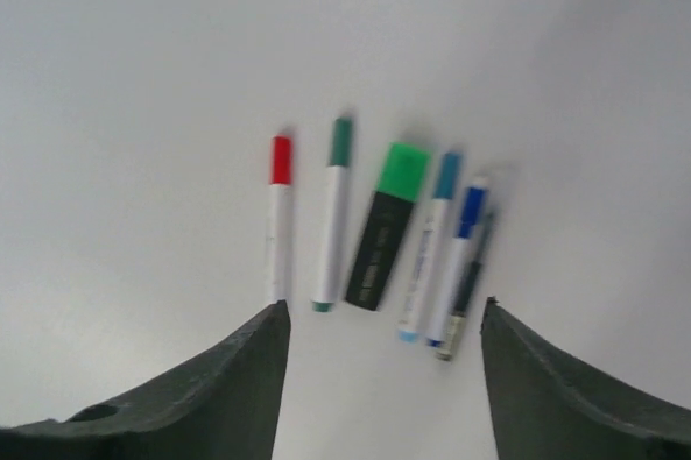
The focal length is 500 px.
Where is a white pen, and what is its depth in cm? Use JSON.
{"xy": [478, 186], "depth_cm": 31.9}
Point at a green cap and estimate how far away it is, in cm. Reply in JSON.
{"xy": [406, 165], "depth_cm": 31.4}
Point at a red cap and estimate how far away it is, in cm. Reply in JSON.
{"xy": [282, 142], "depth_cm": 32.3}
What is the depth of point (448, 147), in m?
0.327
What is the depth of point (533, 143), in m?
0.328
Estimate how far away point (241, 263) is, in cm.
32.7
